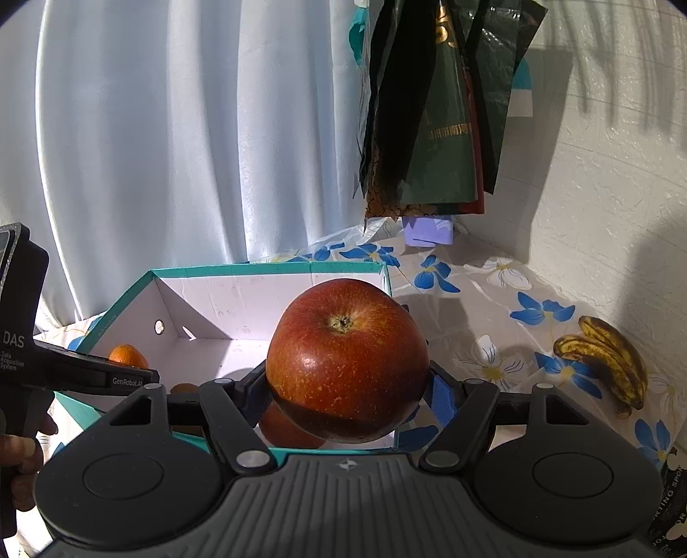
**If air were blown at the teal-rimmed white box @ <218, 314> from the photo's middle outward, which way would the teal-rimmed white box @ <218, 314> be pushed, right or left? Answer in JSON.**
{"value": "left"}

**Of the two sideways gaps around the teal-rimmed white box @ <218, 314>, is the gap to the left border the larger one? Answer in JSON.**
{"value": "no"}

